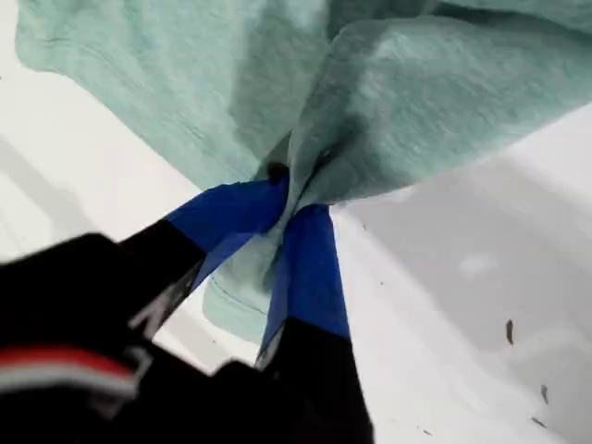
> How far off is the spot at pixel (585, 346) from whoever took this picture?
15.9 cm.
